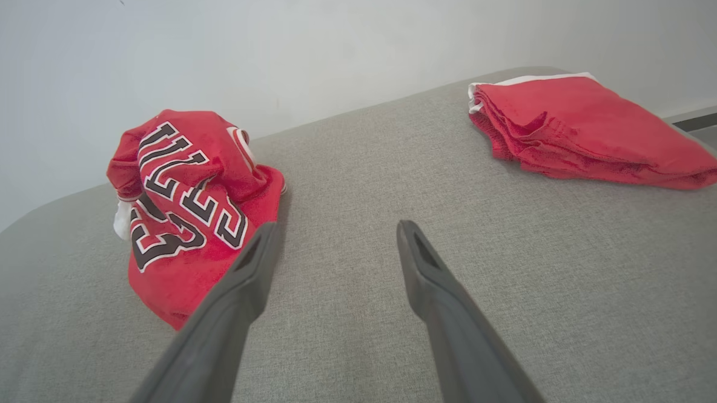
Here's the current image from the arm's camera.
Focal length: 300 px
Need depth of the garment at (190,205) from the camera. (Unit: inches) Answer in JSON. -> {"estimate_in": 8.6}
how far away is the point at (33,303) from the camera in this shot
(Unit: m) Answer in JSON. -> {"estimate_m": 0.291}
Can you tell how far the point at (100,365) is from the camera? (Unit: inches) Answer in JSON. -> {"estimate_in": 8.8}
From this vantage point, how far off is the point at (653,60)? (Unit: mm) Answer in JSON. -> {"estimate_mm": 611}
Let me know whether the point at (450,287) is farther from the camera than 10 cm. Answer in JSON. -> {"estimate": false}
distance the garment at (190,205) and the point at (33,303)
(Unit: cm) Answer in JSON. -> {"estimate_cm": 27.1}
